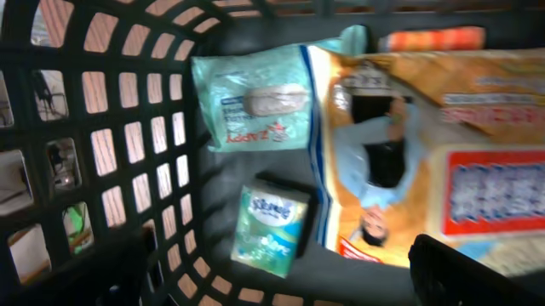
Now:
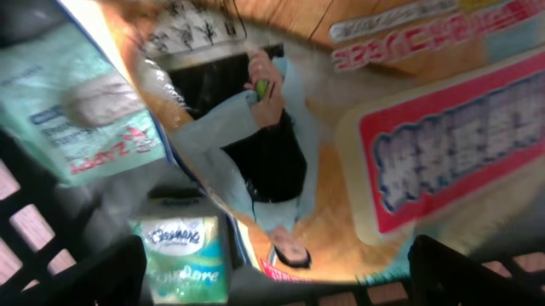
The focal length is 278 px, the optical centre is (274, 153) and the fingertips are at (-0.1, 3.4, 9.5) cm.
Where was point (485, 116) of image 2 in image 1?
[539, 179]
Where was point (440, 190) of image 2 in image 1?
[494, 220]
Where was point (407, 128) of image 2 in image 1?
[479, 168]
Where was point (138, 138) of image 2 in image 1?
[278, 131]
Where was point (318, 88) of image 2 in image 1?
[427, 127]
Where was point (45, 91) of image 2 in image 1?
[238, 86]
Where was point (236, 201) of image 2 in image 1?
[354, 181]
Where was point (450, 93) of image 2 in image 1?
[515, 154]
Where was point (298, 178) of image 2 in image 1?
[399, 178]
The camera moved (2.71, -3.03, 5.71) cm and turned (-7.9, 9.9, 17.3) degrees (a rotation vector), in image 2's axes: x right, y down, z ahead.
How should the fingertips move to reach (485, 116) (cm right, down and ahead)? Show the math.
In image 1: (539, 179)
Lens distortion: small
With the camera's turn undone = (539, 179) rotated by (7.9, -9.9, -17.3) degrees = (454, 76)
Parallax in y = 76 - 116 = -40 px
Pixels from centre = 76 - 153 = -77 px
Depth = (focal length * move down - pixels from centre * move ahead) / parallax = (278 * (-3.03) - (-77) * 5.71) / (-40) = (-842.34 - (-439.67)) / (-40) = -402.67 / (-40) = 10.1 cm
Right of the camera = (x - centre x) * depth / focal length = (485 - 274) * 10.1 / 278 = 7.7 cm
Down from the camera = (y - centre y) * depth / focal length = (116 - 153) * 10.1 / 278 = -1.3 cm
Offset = (right, down, depth) - fingertips = (7.7, -1.3, 10.1) - (-0.1, 3.4, 9.5) = (7.8, -4.7, 0.6) cm
Between the fingers? no
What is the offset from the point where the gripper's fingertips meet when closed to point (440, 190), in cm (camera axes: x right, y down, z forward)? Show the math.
In image 1: (494, 220)
Lens distortion: small
With the camera's turn undone = (494, 220) rotated by (7.9, -9.9, -17.3) degrees = (427, 123)
Parallax in y = 123 - 190 = -67 px
Pixels from centre = 123 - 153 = -30 px
Depth = (focal length * move down - pixels from centre * move ahead) / parallax = (278 * (-3.03) - (-30) * 5.71) / (-67) = (-842.34 - (-171.3)) / (-67) = -671.04 / (-67) = 10.0 cm
Right of the camera = (x - centre x) * depth / focal length = (440 - 274) * 10.0 / 278 = 6.0 cm
Down from the camera = (y - centre y) * depth / focal length = (190 - 153) * 10.0 / 278 = 1.3 cm
Offset = (right, down, depth) - fingertips = (6.0, 1.3, 10.0) - (-0.1, 3.4, 9.5) = (6.1, -2.1, 0.5) cm
Between the fingers? no
